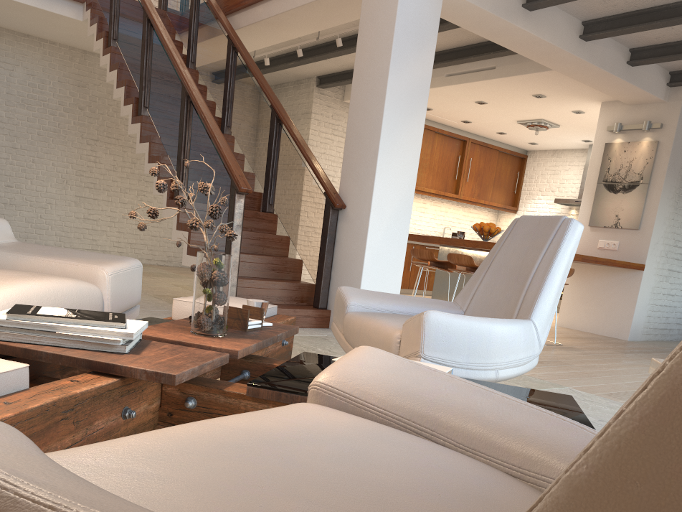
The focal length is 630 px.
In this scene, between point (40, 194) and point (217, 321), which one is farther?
point (40, 194)

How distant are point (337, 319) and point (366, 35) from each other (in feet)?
9.51

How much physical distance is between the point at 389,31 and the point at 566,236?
9.08 ft

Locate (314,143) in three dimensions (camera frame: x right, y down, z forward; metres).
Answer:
(-0.40, -1.65, 9.92)

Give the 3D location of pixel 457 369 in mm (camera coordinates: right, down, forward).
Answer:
(471, 451, 2482)

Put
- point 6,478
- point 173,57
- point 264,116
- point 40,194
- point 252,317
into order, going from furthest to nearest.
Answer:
point 40,194 > point 264,116 > point 173,57 > point 252,317 > point 6,478

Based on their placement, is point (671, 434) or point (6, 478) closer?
point (671, 434)

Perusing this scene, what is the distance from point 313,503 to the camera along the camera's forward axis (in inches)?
29.2

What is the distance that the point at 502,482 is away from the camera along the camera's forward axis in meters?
0.93

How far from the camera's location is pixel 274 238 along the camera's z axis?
5.87 metres

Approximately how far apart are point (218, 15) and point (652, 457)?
7427 millimetres

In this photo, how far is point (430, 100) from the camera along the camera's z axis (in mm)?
9412

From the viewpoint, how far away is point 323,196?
18.1 ft

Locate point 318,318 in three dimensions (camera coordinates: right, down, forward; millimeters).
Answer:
(-189, 527, 5326)

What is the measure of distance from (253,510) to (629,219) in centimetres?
796

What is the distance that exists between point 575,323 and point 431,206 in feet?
13.5

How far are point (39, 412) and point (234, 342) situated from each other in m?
0.86

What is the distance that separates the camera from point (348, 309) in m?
3.18

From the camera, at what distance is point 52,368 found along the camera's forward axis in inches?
78.2

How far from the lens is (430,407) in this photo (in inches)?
45.0

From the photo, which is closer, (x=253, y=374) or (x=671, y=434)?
(x=671, y=434)

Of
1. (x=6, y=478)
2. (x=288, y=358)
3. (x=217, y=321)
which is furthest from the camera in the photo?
(x=288, y=358)

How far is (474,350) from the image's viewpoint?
2517mm
